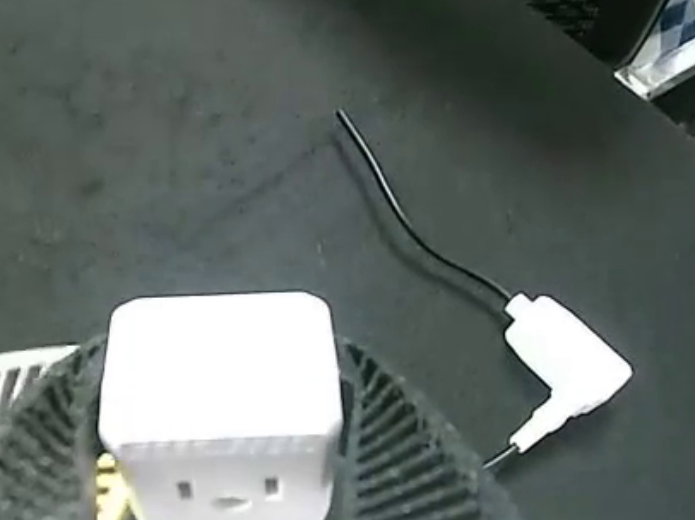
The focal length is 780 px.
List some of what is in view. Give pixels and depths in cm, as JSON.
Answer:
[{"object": "plug", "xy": [567, 366], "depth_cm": 35.9}]

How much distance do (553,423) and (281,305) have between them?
27.1 centimetres

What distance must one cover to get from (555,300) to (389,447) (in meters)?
0.304

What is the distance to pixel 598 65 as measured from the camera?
1.504 feet

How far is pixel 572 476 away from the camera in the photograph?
14.16 inches

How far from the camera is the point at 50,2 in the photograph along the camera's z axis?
0.409 m

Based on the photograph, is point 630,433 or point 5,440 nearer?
point 5,440

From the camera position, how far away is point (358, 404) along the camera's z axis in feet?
0.370

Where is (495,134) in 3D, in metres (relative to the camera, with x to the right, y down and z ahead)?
(0.079, -0.068, 0.427)

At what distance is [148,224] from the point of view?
36.9 cm

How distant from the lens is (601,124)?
0.442 m

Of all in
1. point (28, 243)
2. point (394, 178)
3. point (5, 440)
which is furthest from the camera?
point (394, 178)

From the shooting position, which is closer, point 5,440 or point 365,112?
point 5,440

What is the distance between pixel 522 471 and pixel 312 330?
0.266m

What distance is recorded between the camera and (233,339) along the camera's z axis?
0.114 meters

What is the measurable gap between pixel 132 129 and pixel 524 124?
210 millimetres

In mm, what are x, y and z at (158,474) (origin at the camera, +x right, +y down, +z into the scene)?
(-28, 32, 115)

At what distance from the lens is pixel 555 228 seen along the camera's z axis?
1.343ft
